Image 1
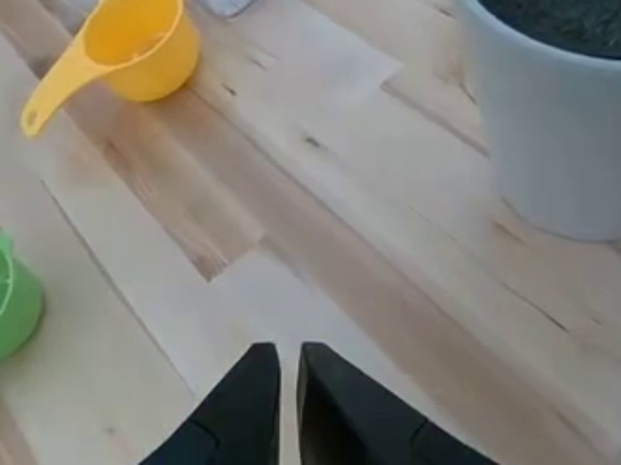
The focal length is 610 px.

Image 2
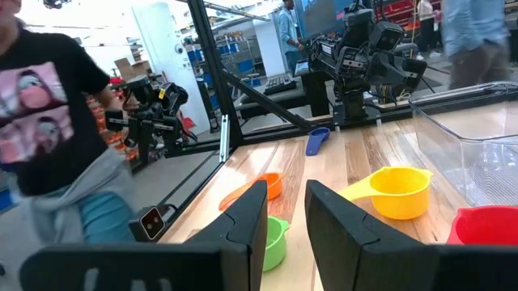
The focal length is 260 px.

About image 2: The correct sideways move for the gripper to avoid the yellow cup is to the left.
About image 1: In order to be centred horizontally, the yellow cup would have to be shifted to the right.
